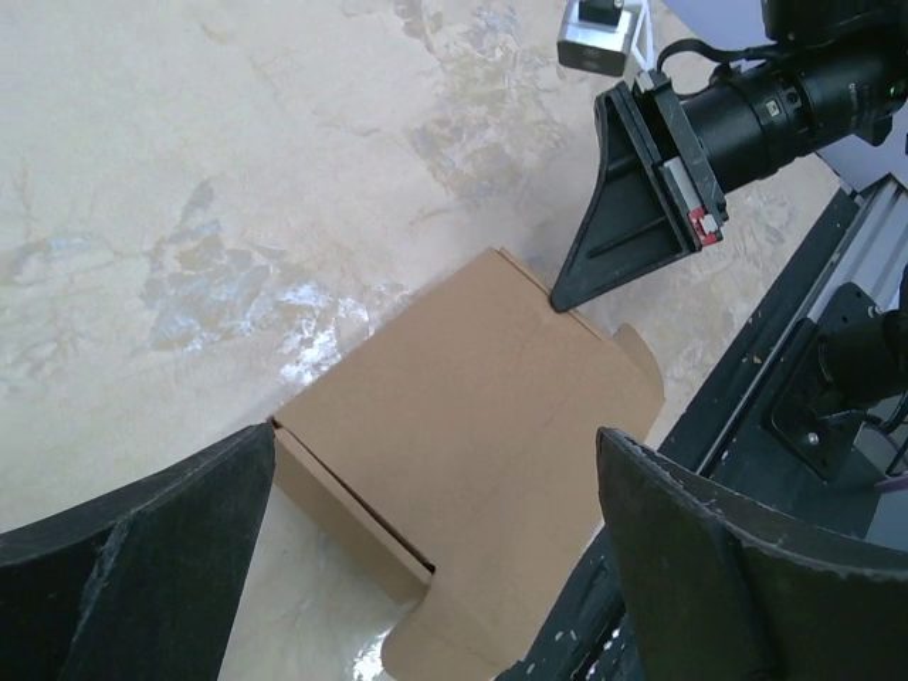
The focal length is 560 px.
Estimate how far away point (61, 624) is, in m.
0.068
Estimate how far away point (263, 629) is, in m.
0.276
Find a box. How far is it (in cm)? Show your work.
Location: (440, 453)
Edges: (375, 335), (569, 572)
Apparent size = √((569 − 375)² + (572 − 335)²) = 306 px
Physical size ≈ 14.2 cm
Depth = focal length × physical size ÷ apparent size = 560 × 14.2 ÷ 306 = 26.0 cm
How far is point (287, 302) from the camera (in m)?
0.341
